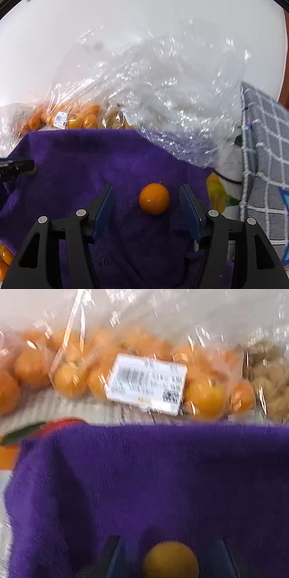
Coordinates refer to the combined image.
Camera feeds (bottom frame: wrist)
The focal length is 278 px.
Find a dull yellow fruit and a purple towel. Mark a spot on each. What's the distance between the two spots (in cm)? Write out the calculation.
Dull yellow fruit: pixel (169, 567), depth ≈ 12.1 cm
Purple towel: pixel (265, 484), depth ≈ 18.0 cm
Offset across the image ≈ 7.3 cm
Depth offset = 18.0 - 12.1 = 5.9 cm
Total distance = √(offset across the image² + depth offset²) = √(7.3² + 5.9²) = 9.4 cm
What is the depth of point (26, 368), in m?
0.202
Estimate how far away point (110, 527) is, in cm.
15.1
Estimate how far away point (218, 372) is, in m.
0.204
